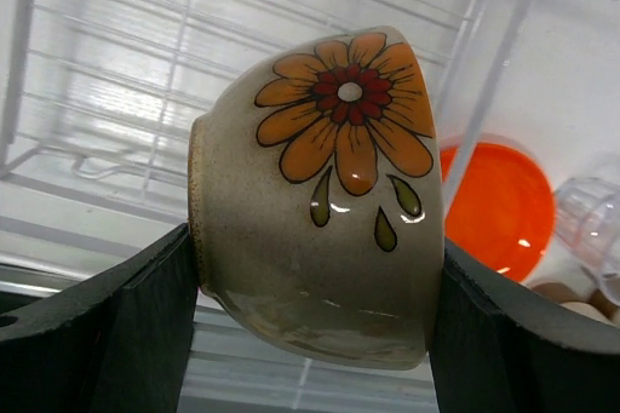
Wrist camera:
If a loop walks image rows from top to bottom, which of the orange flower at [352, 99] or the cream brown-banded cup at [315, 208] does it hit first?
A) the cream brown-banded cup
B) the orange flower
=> B
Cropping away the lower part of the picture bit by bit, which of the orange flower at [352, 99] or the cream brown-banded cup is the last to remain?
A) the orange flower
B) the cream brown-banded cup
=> A
